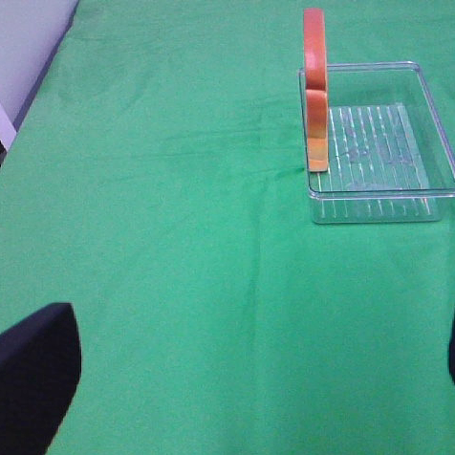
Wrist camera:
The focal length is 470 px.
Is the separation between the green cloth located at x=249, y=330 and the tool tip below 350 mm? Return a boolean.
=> True
